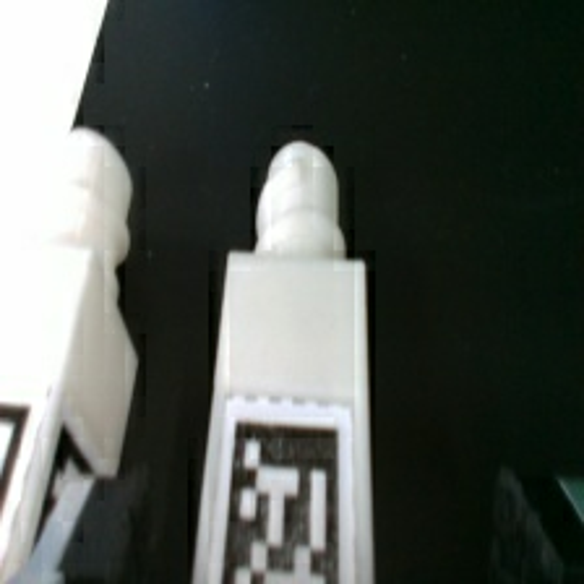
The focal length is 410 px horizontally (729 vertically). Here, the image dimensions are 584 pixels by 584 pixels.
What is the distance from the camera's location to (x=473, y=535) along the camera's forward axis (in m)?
0.10

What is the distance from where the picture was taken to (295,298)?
8.9 centimetres

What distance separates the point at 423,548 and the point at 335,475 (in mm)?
40

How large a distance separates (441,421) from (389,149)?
0.187ft

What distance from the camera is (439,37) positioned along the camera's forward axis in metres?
0.16

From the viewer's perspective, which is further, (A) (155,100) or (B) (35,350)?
(A) (155,100)

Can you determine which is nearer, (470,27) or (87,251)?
(87,251)

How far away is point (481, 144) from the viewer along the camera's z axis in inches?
5.66

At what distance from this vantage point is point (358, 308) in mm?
88

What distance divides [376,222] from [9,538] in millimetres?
104

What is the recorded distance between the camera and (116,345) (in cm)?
10.2

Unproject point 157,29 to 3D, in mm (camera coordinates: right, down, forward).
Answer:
(-54, -57, 162)

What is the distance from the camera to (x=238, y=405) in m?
0.08

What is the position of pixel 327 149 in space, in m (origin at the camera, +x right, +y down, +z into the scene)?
(0.011, -0.027, 0.144)

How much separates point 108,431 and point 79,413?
0.039 feet

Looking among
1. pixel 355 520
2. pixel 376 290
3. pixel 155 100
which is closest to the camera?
pixel 355 520

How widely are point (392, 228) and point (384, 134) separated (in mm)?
23

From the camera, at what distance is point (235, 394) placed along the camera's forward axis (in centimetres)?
8.1

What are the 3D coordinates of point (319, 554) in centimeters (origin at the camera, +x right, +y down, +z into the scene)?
(0.4, 2.5, 7.0)

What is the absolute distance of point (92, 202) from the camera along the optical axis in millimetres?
110

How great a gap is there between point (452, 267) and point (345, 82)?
0.06m

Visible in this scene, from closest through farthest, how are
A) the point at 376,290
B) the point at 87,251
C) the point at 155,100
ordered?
the point at 87,251
the point at 376,290
the point at 155,100

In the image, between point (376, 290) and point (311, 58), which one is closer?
point (376, 290)
